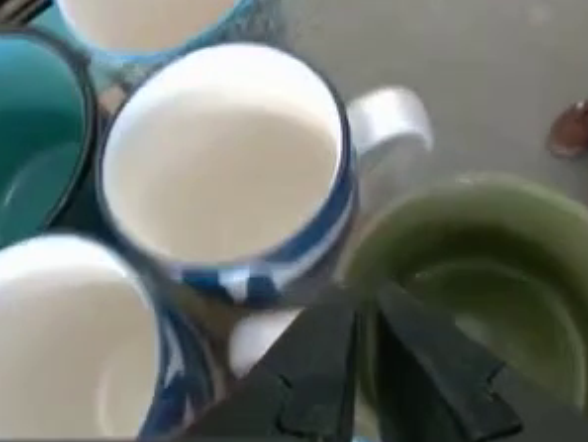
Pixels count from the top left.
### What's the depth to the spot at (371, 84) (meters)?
It's about 1.202 m away.

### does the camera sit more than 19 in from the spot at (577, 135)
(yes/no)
yes

